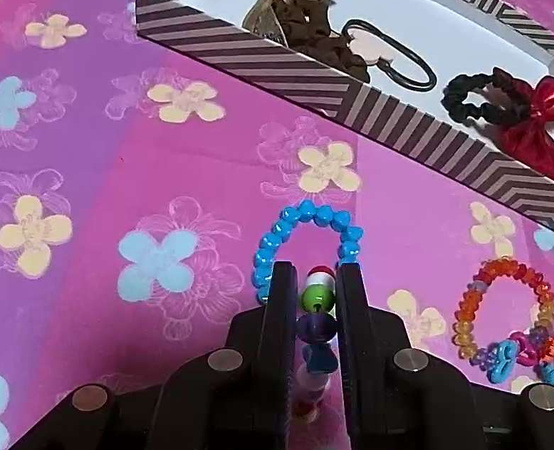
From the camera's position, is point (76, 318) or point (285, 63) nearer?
point (76, 318)

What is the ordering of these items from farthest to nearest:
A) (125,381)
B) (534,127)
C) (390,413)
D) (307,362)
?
(534,127), (125,381), (307,362), (390,413)

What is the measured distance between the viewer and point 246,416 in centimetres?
7.4

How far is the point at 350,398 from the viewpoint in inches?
3.01

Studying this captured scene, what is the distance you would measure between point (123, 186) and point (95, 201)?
1.6cm

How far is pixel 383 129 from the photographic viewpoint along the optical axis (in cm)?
24.8

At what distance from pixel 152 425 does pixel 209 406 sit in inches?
0.43

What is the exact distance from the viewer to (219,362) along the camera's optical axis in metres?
0.083

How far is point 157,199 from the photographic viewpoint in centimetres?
21.0

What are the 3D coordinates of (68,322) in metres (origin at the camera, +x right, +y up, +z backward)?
(-0.090, -0.044, -0.171)

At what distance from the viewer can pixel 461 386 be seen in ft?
0.233

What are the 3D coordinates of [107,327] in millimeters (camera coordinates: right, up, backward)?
(-72, -45, -175)

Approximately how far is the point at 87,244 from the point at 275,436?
5.92 inches

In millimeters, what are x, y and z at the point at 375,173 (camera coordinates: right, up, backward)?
(57, 30, -249)

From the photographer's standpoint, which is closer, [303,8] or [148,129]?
[148,129]

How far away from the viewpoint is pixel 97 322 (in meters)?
0.174

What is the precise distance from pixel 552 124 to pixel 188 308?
325mm

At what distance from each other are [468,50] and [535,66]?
8.9 cm

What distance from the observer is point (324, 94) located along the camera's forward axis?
0.804 feet

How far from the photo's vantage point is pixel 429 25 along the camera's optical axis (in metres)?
0.347

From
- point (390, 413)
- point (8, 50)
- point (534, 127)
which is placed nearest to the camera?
point (390, 413)

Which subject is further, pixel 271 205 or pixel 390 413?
pixel 271 205

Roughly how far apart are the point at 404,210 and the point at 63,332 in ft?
0.608
